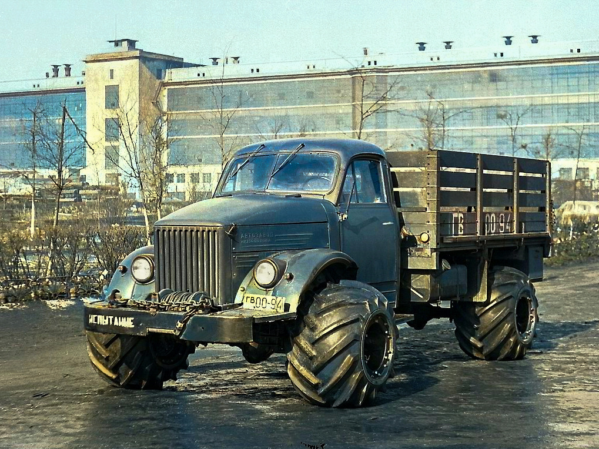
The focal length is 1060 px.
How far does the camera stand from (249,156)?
448 inches

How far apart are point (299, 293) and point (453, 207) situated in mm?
3338

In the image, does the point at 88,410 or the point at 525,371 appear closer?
the point at 88,410

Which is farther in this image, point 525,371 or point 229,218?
point 525,371

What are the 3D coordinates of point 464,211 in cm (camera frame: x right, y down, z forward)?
(188, -14, 1209)

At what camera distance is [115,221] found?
24.6 m

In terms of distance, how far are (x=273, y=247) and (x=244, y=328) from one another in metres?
1.12

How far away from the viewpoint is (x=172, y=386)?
10.6m

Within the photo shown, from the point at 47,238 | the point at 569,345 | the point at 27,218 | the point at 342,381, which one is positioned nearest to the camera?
the point at 342,381

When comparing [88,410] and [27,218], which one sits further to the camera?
[27,218]

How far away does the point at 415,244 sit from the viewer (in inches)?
453

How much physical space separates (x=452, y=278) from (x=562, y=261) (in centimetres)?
2200

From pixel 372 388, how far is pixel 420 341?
16.5 feet

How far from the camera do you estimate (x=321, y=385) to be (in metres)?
9.07

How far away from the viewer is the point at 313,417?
8.89 m

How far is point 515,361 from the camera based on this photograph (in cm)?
1257

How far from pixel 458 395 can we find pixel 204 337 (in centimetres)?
273

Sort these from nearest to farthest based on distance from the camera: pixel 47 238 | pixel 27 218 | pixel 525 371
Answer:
pixel 525 371
pixel 47 238
pixel 27 218

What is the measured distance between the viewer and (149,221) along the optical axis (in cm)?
2684

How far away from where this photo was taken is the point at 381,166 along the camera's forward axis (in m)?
11.4

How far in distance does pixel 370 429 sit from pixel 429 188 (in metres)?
3.74

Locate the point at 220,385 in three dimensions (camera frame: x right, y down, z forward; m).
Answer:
(-0.79, 1.62, 10.68)

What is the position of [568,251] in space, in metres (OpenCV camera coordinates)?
(9.06, 0.92, 35.65)
